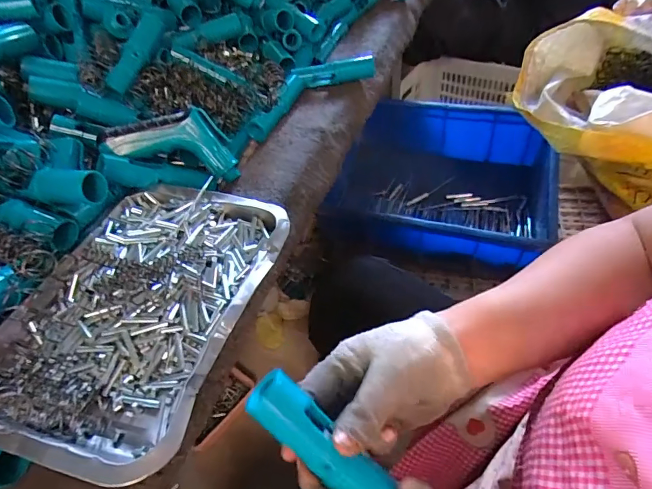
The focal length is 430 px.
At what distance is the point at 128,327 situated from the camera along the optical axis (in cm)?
33.1

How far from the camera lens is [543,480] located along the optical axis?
0.797 feet

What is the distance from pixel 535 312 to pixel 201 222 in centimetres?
29.3

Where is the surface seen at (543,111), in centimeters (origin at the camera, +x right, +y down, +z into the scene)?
(32.0, -19.5, 62.7)

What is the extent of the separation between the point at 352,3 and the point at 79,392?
30.47 inches

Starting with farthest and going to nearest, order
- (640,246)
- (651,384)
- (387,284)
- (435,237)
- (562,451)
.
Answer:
(435,237)
(387,284)
(640,246)
(562,451)
(651,384)

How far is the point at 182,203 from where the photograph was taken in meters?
0.42

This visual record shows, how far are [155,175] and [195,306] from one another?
7.00 inches

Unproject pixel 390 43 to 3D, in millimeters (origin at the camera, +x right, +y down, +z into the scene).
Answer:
(112, -351, 744)

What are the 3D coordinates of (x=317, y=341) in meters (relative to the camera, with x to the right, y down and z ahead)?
(-0.012, 0.142, 0.626)

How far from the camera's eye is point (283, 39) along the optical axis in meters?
0.64

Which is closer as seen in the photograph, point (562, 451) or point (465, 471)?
point (562, 451)

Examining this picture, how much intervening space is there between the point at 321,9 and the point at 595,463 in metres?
0.77

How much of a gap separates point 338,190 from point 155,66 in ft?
1.45

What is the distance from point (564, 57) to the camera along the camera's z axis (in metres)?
0.74

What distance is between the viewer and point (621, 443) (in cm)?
19.6

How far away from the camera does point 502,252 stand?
70.4 cm

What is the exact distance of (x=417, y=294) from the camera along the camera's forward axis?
0.57 metres

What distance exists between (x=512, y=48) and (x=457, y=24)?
254 millimetres

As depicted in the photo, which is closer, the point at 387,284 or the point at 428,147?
the point at 387,284

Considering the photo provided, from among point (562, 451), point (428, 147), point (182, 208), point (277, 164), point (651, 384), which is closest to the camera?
point (651, 384)

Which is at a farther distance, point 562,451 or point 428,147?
point 428,147

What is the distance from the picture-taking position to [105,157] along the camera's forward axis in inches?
16.45
